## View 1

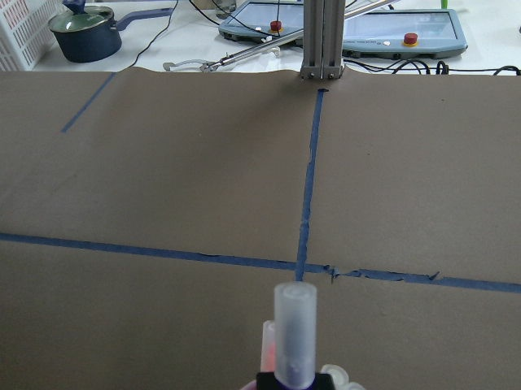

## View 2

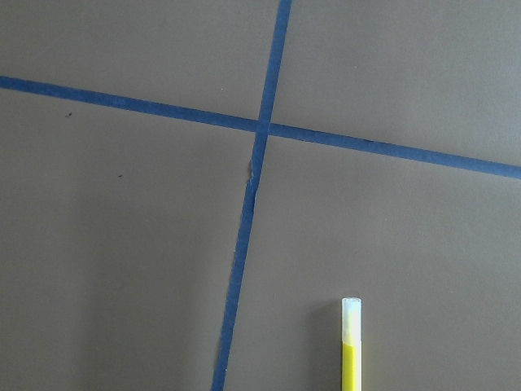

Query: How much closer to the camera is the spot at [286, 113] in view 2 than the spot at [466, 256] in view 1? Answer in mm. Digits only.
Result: 67
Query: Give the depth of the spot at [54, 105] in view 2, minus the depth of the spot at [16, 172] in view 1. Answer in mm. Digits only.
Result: -226
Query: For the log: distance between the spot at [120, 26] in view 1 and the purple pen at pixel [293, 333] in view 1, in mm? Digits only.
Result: 1075
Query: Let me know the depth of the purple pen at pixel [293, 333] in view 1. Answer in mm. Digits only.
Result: 137
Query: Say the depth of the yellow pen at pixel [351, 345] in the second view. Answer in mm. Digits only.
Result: 304
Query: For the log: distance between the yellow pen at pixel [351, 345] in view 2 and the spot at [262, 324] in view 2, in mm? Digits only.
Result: 74
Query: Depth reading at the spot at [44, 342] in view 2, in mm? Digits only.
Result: 312
